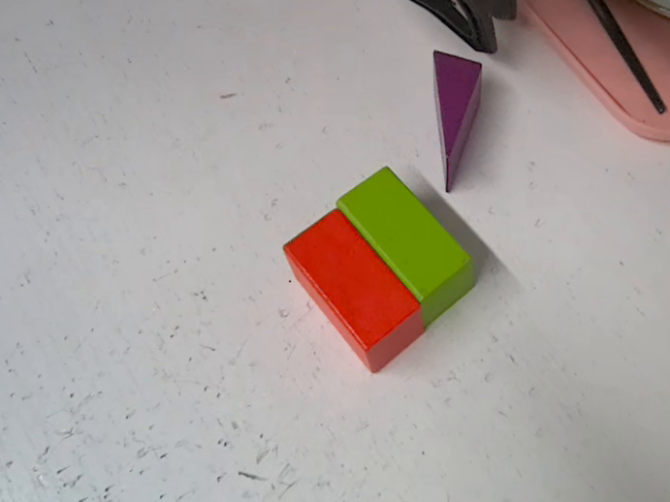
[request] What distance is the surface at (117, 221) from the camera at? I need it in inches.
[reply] It's 13.7 inches away.
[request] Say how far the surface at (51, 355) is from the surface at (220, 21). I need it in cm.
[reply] Estimated: 19.0 centimeters.
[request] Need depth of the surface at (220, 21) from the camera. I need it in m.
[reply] 0.402 meters from the camera.
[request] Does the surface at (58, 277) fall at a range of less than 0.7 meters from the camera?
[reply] yes
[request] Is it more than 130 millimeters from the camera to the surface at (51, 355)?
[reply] yes
